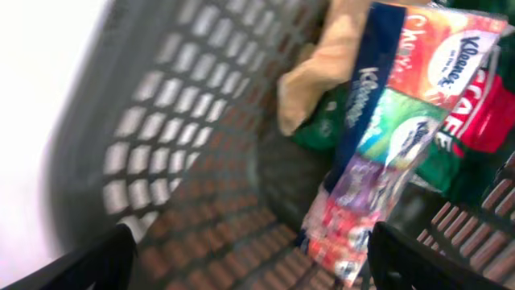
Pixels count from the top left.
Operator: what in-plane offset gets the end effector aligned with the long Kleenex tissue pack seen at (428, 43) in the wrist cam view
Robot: right: 10.5 cm, up: 5.8 cm
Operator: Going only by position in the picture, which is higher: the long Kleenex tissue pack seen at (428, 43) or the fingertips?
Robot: the long Kleenex tissue pack seen at (428, 43)
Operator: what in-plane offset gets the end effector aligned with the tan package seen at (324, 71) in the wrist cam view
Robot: right: 7.0 cm, up: 2.1 cm
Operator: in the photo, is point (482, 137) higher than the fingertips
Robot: yes
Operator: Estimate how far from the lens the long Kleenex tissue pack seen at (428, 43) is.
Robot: 15.8 cm
